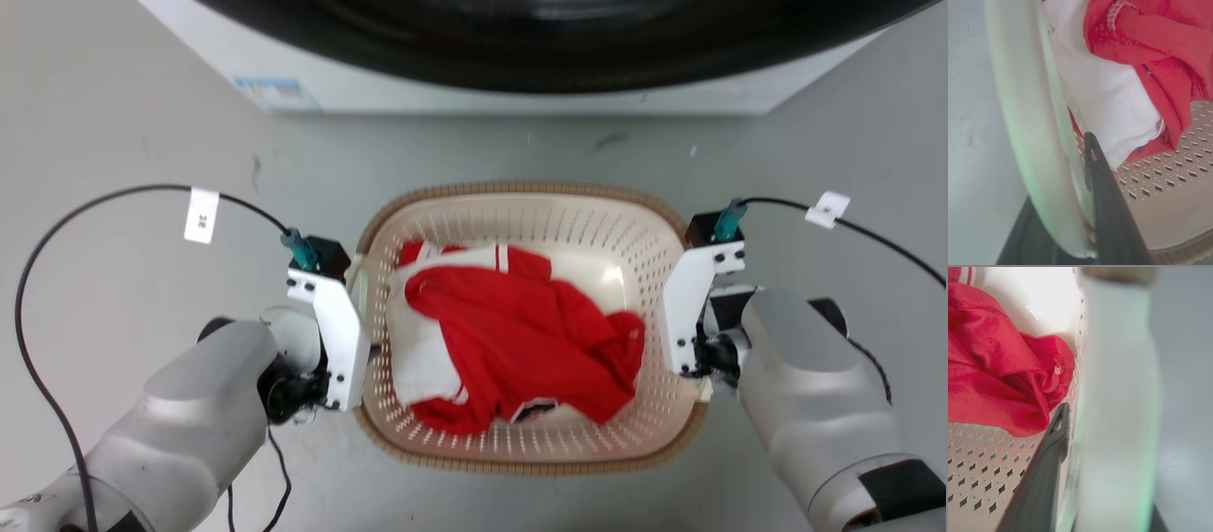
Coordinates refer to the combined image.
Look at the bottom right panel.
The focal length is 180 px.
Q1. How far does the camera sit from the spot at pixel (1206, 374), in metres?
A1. 0.288 metres

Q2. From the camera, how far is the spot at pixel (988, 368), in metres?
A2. 0.176 metres

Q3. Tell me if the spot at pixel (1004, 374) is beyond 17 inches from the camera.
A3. nope

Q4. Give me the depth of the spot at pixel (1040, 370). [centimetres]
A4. 18.3 centimetres

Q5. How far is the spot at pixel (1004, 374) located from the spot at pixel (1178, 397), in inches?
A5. 10.4 inches

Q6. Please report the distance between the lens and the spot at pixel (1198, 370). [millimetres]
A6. 288 millimetres

